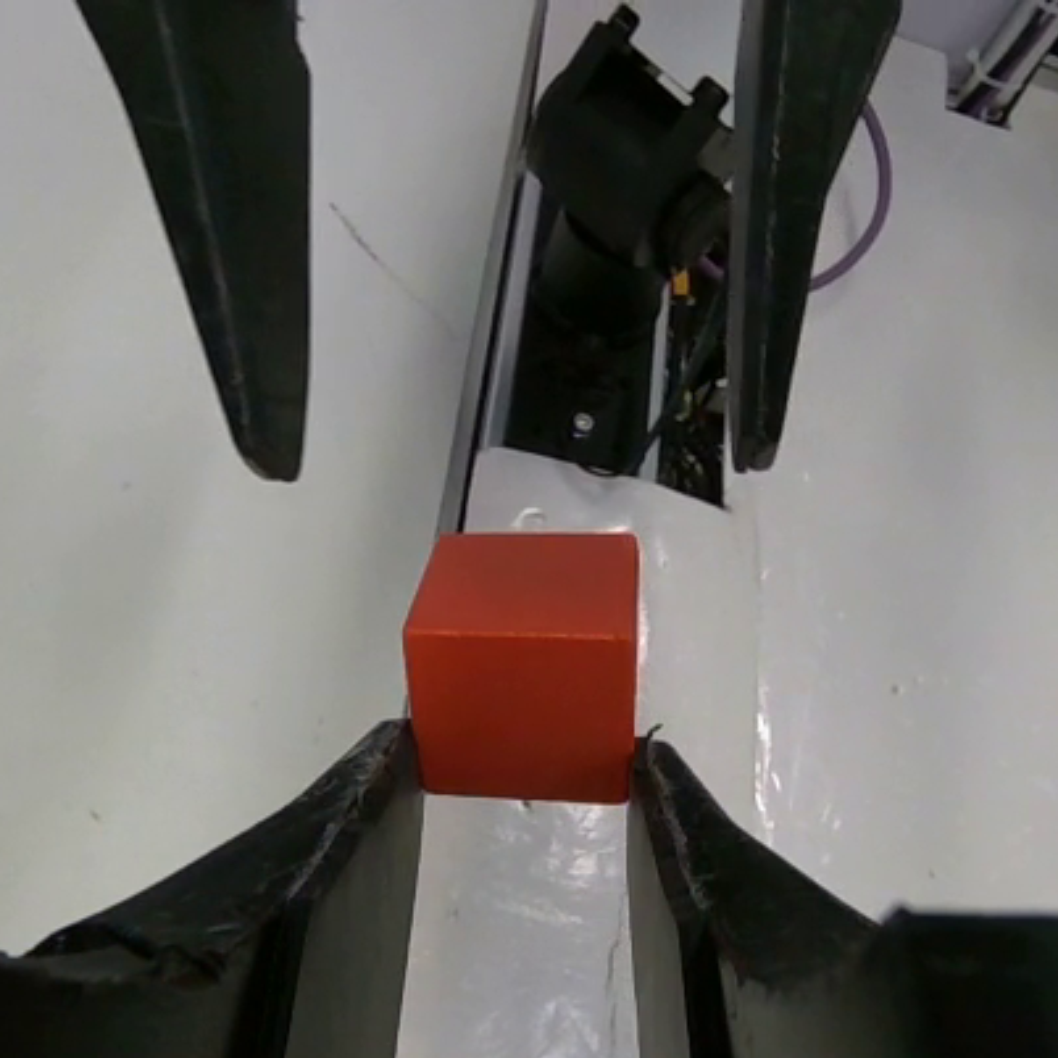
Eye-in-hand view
How broad is the red-orange wooden block? Roughly is fine. Tell me briefly. My estimate is 3 cm.
i need the depth for the red-orange wooden block
Roughly is fine. Tell me briefly. Around 13 cm.
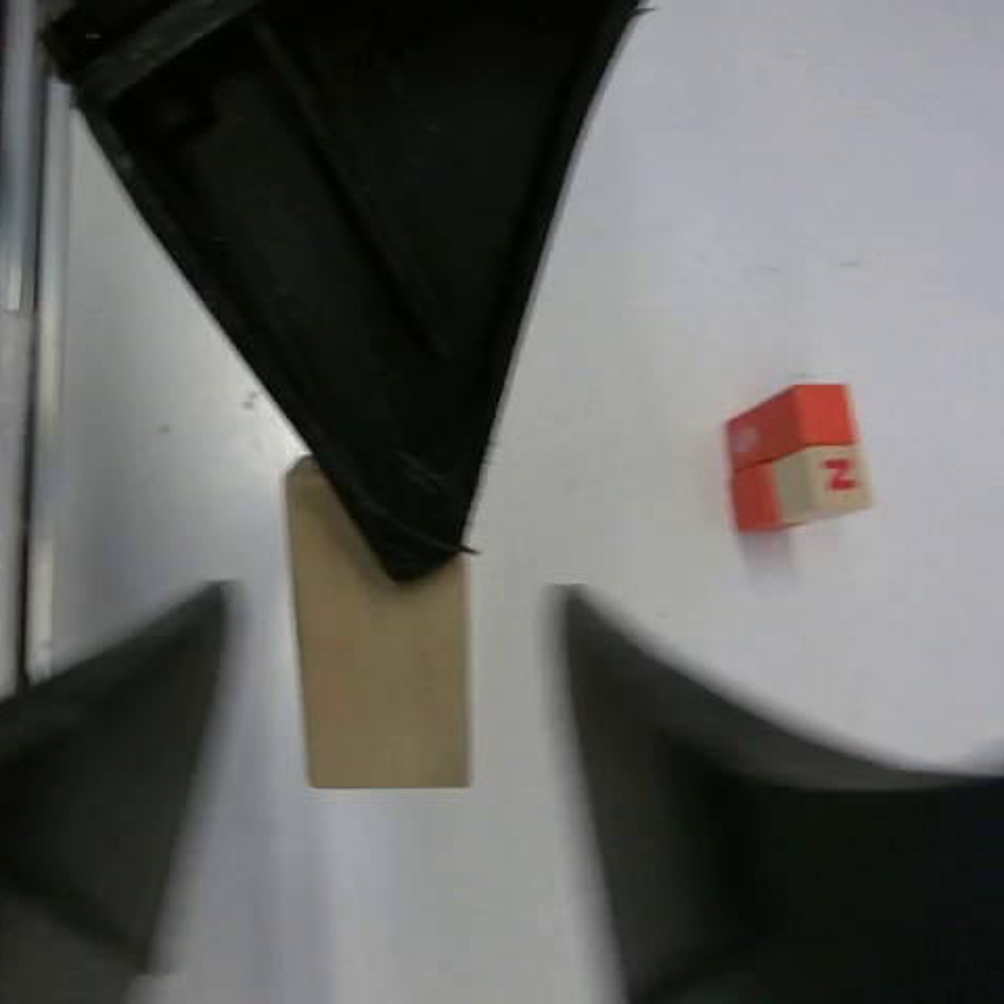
How broad is the red-orange block at x=806, y=417? Roughly is fine. Tell me briefly. My estimate is 3 cm.
i need the depth for the pale tan wooden block at x=383, y=643
Roughly is fine. Tell me briefly. Around 14 cm.
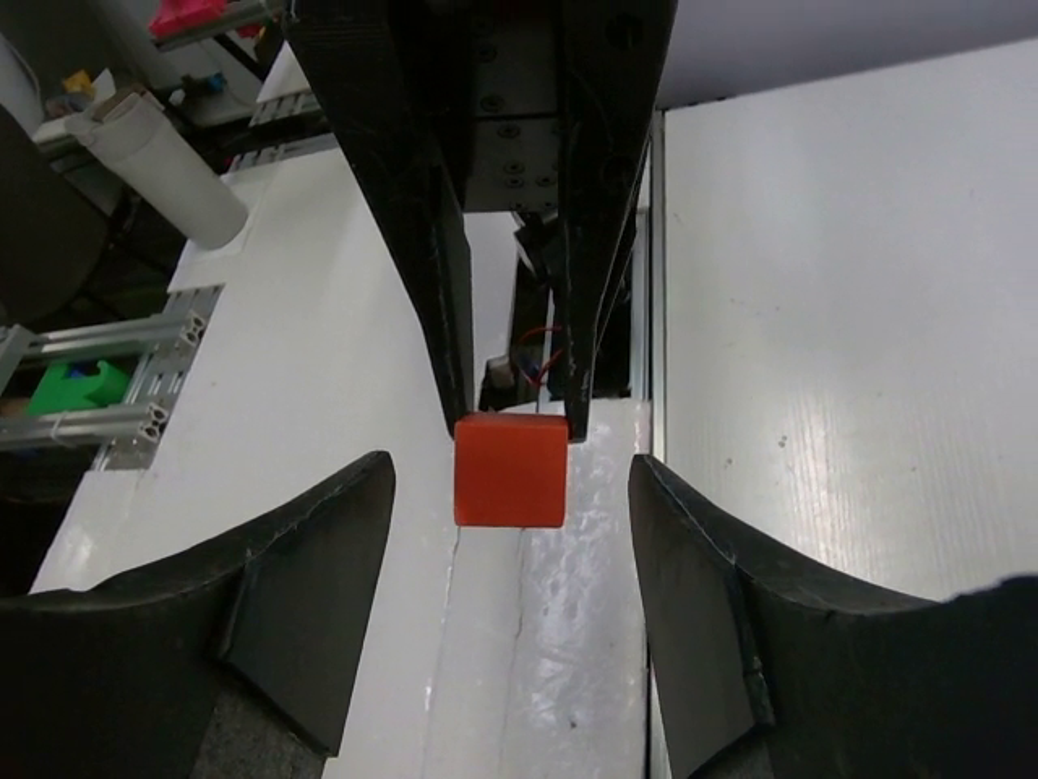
How broad is the red-orange cube? Roughly is fine. Tell me briefly. My estimate is 3 cm.
i need the depth for the red-orange cube
Roughly is fine. Tell me briefly. Around 17 cm.
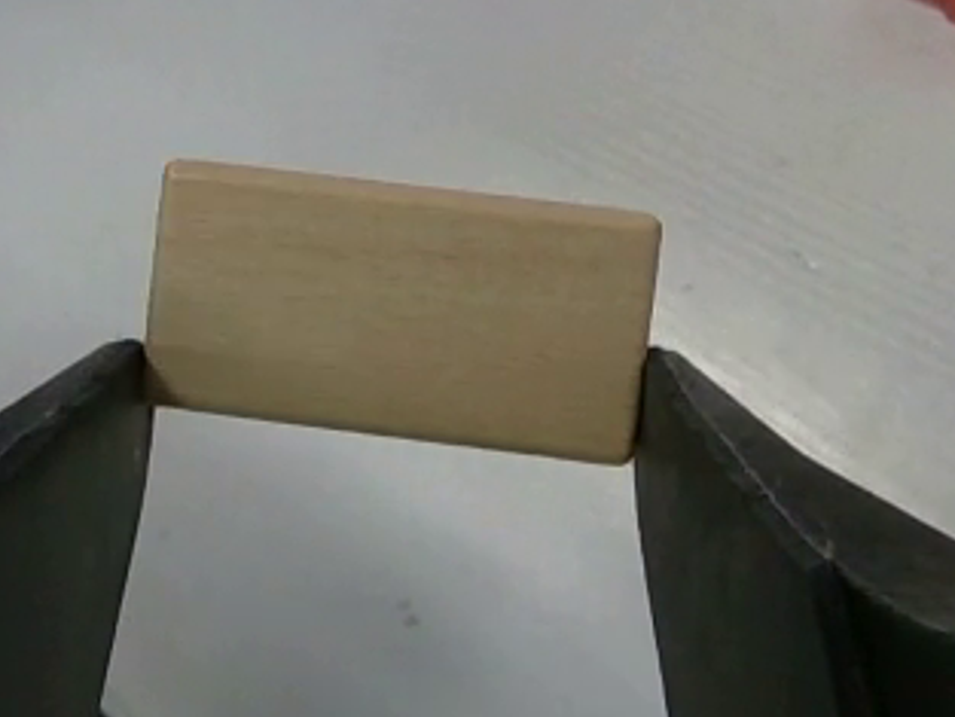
How broad is the pale tan wooden block at x=331, y=303? Roughly is fine. Tell me briefly. My estimate is 3 cm.
i need the depth for the pale tan wooden block at x=331, y=303
Roughly is fine. Tell me briefly. Around 14 cm.
